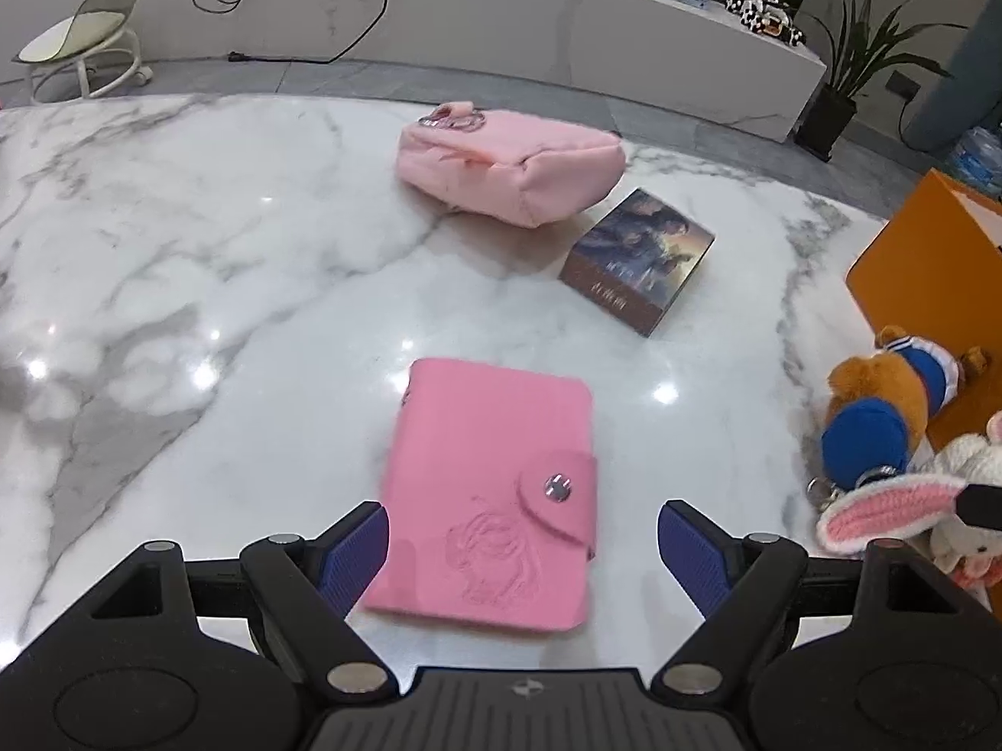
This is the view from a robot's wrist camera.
> A tool is carried from the bunny straight over to the pink pouch. Does it head left or right in the picture?
left
> Gust hitting the bunny on its centre-facing side: would it move left or right in the photo?
right
> If the orange box near (983,295) were knocked straight sideways toward the farther of the photo's left and right edges, which edge would it head for, left or right?
left
